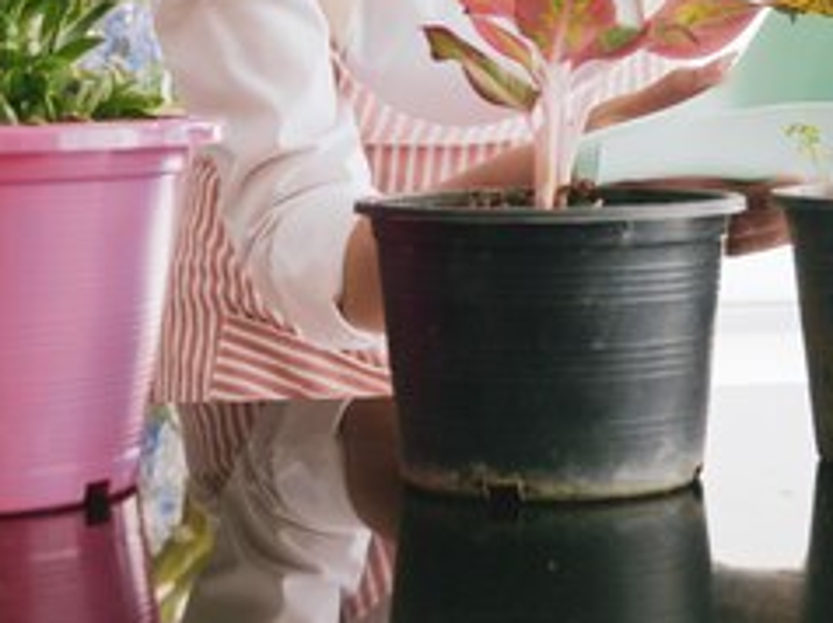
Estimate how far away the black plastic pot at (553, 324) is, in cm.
81.9
